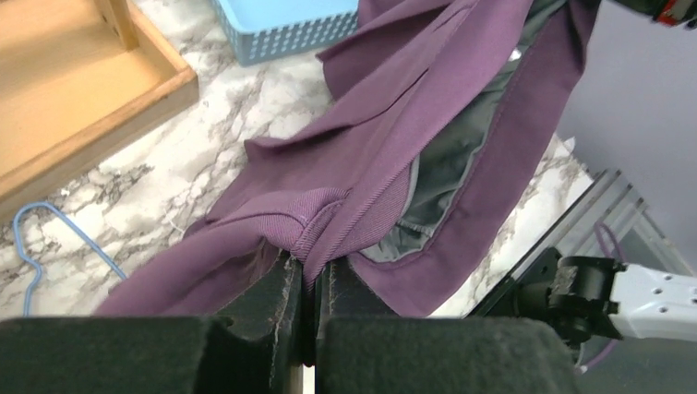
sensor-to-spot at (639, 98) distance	59.9 cm.
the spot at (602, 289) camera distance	42.4 cm.
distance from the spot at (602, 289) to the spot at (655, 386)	30.3 cm.
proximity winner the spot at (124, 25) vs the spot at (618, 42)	The spot at (124, 25).
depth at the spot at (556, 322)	46.1 cm.
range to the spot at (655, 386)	58.9 cm.
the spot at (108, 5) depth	41.0 cm.
